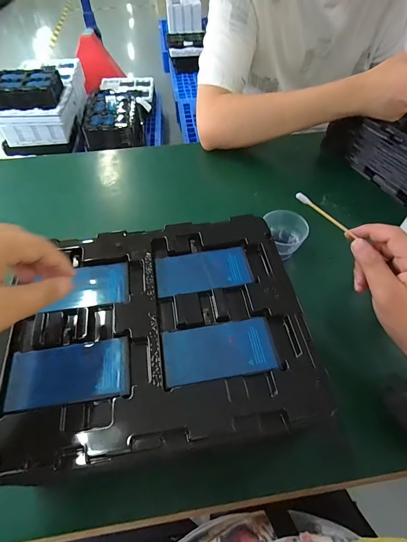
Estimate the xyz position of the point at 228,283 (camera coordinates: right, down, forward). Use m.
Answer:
(0.025, 0.013, 0.304)

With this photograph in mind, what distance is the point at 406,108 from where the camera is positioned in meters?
0.467

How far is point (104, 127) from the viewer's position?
1.359 m

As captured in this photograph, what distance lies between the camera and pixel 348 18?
0.590m

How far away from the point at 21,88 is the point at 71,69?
1.415 ft

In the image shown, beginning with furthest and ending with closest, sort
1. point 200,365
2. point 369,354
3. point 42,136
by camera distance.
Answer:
point 42,136 > point 369,354 > point 200,365

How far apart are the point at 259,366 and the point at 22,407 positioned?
0.624ft

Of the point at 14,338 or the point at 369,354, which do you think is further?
the point at 369,354

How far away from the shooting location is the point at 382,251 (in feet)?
0.986

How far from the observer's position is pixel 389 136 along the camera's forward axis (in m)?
0.484

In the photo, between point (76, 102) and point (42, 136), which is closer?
point (42, 136)

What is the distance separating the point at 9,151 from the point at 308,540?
1800 mm

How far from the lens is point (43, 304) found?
0.209m

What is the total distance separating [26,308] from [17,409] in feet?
0.312

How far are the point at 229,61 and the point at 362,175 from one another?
319mm

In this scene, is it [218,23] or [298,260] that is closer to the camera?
[298,260]

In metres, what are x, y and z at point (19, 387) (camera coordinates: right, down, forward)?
(-0.149, 0.094, 0.245)

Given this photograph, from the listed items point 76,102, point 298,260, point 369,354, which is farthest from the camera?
point 76,102

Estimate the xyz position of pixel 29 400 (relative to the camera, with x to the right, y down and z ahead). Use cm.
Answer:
(-13.7, 10.2, 23.9)

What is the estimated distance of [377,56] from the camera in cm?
67.6

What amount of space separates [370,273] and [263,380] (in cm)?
14.6

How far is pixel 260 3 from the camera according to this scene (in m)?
0.538

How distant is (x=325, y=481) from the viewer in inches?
11.71
